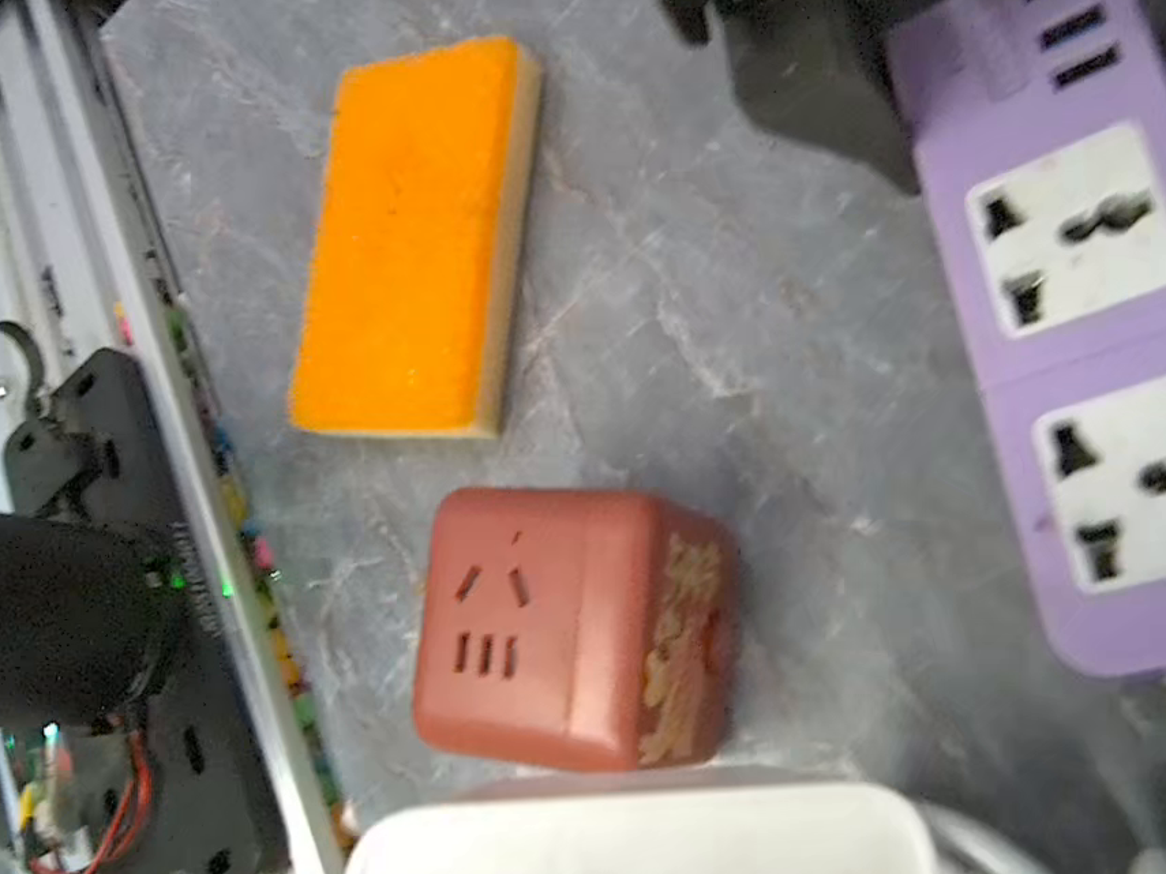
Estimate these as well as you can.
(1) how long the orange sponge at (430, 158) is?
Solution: 113 millimetres
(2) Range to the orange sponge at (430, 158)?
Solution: 279 millimetres
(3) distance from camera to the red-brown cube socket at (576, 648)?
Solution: 191 millimetres
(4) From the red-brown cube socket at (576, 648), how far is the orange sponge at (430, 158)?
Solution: 160 millimetres
